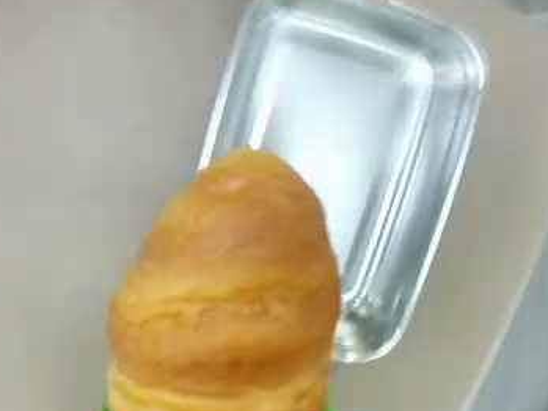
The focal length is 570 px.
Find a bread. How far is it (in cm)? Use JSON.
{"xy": [225, 305], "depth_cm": 9.8}
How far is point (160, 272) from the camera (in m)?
0.104
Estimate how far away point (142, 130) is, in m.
0.322
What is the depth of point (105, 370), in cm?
36.8
